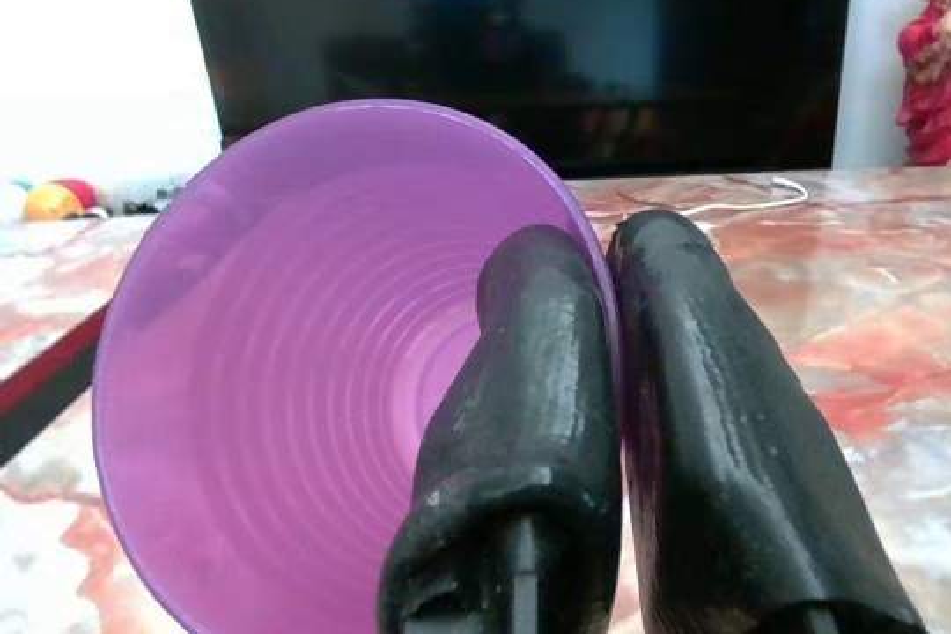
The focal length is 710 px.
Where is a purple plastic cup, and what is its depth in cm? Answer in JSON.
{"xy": [291, 324], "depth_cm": 12.8}
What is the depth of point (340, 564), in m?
0.119
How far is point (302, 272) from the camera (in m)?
0.125
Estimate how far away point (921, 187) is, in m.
0.893
